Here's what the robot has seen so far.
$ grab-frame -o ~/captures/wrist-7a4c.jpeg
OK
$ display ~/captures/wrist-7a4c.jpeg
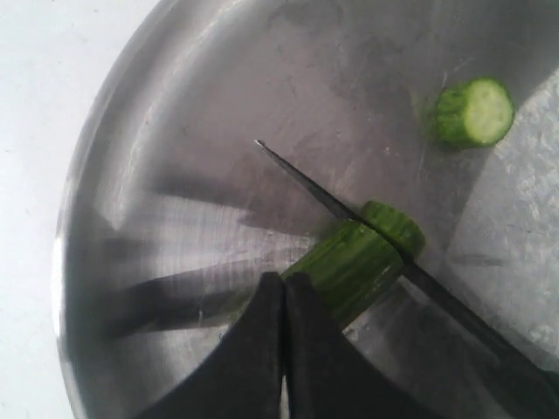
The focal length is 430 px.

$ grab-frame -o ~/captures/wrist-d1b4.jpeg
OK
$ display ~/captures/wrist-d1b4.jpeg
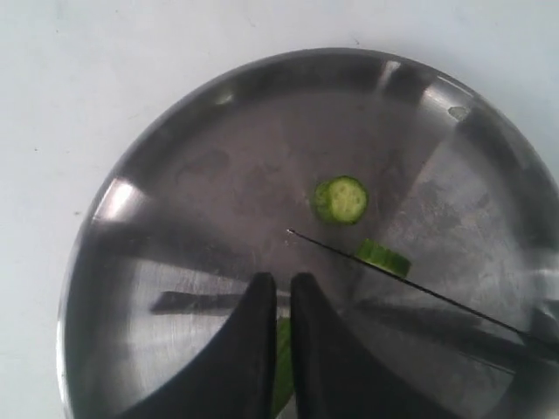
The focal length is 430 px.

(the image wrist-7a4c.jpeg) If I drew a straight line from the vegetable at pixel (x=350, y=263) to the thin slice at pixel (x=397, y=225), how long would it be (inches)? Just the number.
0.8
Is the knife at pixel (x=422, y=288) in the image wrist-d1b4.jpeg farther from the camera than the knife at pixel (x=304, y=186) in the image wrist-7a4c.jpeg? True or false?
True.
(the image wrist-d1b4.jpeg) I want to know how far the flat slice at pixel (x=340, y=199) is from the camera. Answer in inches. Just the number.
8.4
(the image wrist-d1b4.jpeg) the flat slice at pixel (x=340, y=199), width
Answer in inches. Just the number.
1.1
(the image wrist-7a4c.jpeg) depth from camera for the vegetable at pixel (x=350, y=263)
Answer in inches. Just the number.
5.0
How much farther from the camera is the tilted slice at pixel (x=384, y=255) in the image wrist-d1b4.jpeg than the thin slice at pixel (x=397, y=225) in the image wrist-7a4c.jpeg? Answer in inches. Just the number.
3.6
